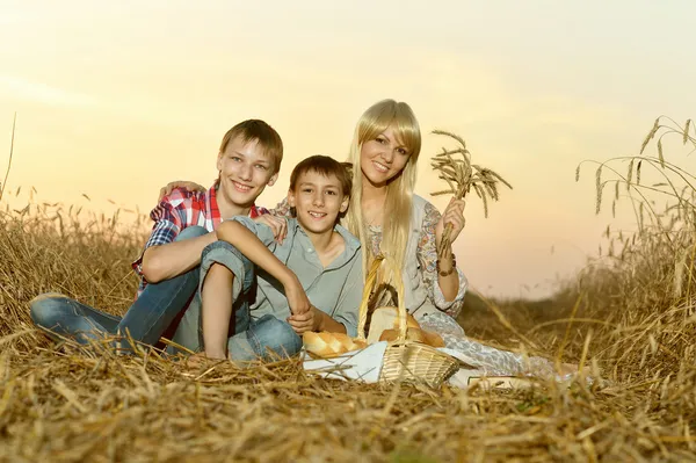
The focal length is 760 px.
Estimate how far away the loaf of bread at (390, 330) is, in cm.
329.5
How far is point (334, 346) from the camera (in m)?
2.928
